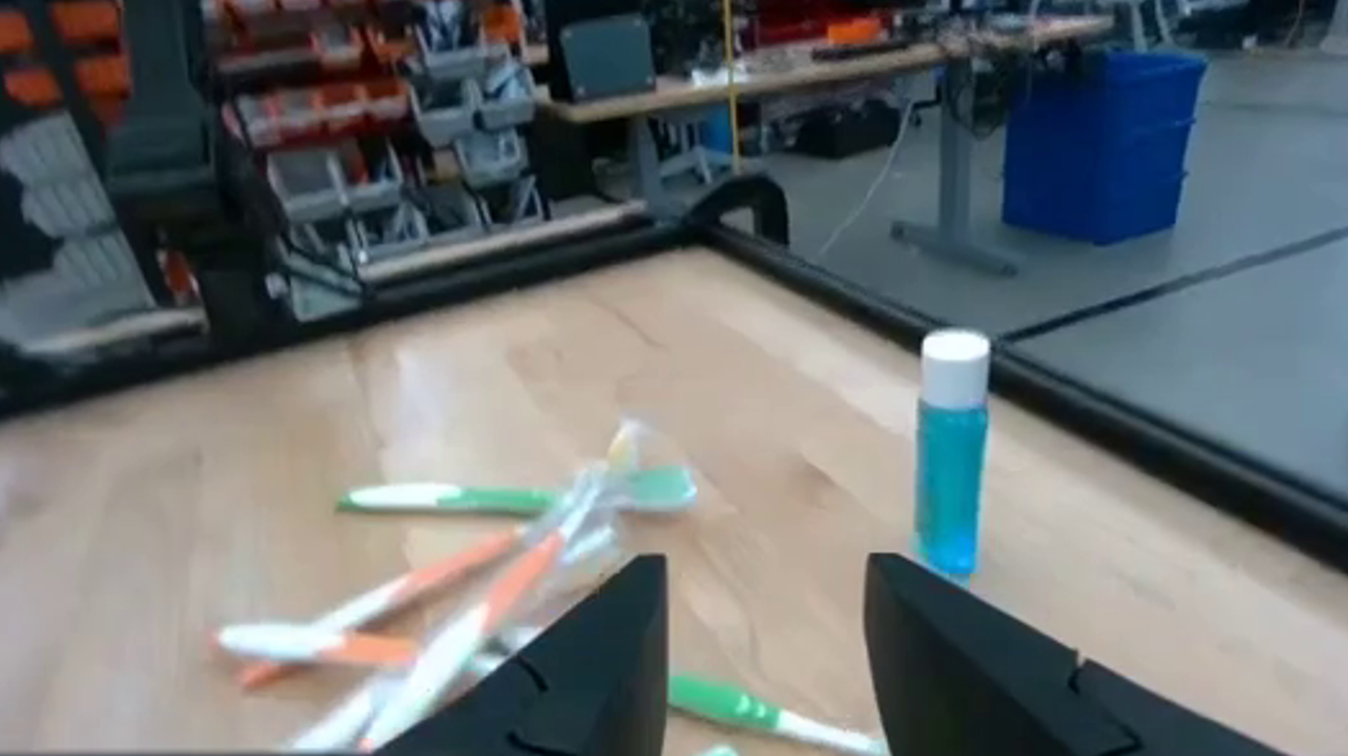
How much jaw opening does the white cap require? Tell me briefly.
Width-wise, the white cap comes in at 2.1 cm.

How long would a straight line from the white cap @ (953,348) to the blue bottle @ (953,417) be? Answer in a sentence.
The distance separating the white cap @ (953,348) and the blue bottle @ (953,417) is roughly 2.4 cm.

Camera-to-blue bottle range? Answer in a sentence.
Along the camera's viewing axis, the blue bottle is 29.1 cm out.

